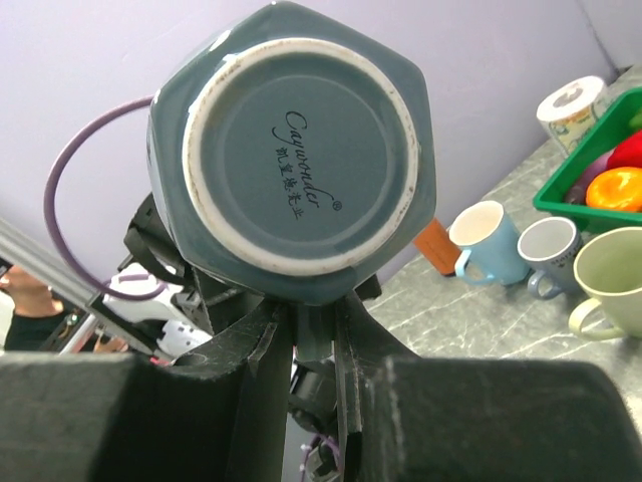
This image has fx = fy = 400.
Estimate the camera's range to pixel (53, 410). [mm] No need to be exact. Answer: roughly 31 mm
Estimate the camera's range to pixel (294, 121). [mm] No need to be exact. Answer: roughly 76 mm
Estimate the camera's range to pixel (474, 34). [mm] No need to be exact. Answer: roughly 700 mm
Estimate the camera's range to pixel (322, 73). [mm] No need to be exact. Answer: roughly 75 mm
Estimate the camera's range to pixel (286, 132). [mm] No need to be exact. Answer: roughly 76 mm
